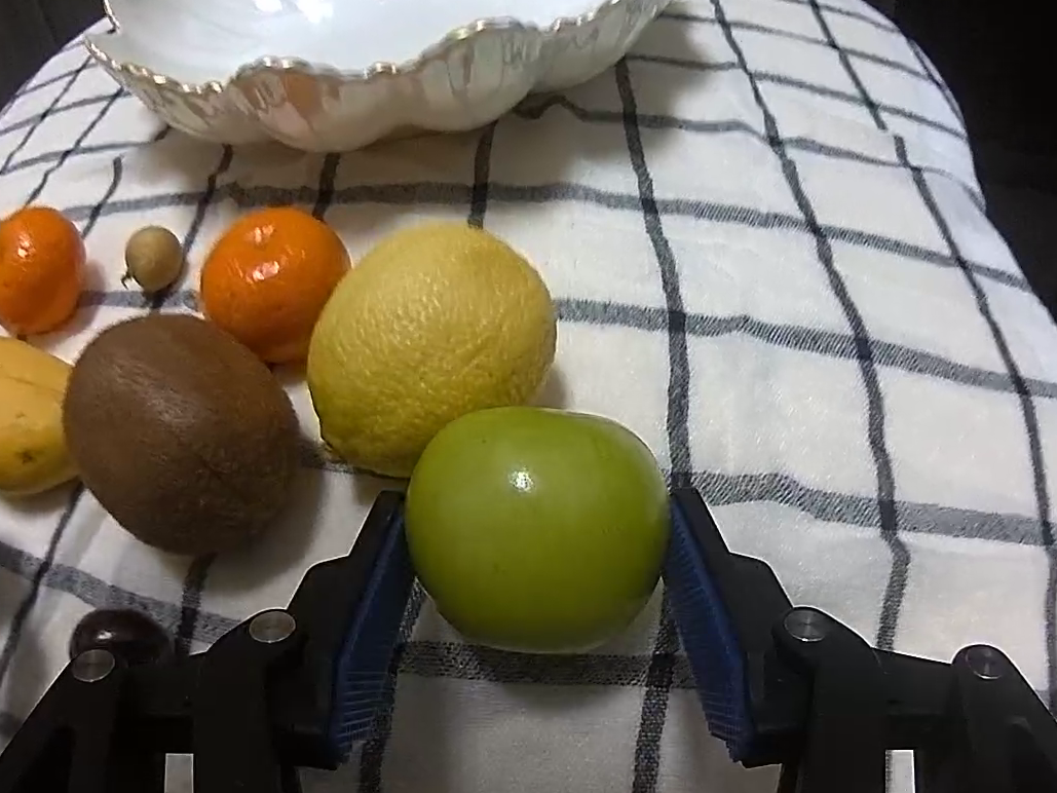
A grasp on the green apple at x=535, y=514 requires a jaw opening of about 44 mm.
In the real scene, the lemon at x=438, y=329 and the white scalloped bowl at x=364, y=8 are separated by 272 mm, point to point.
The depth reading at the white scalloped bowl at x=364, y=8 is 315 mm.
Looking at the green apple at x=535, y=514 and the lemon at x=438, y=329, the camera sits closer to the green apple.
